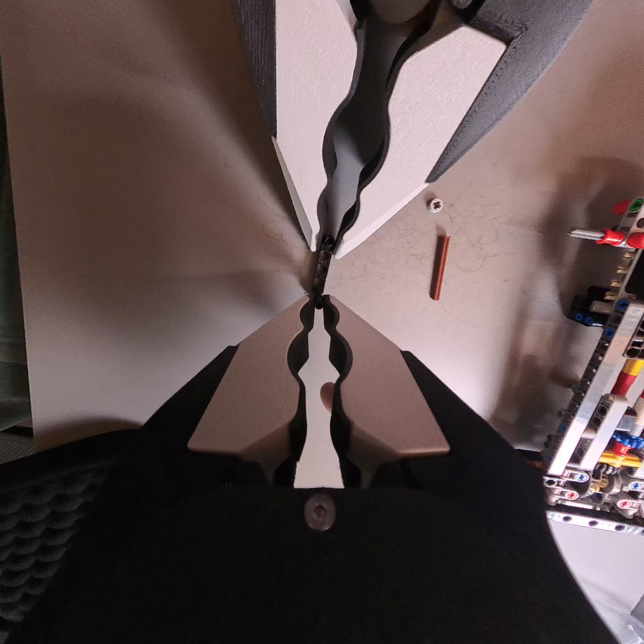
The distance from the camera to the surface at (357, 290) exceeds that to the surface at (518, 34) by 10.0 cm.
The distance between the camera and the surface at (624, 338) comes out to 14.3 cm.
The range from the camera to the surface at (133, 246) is 15.4 cm.
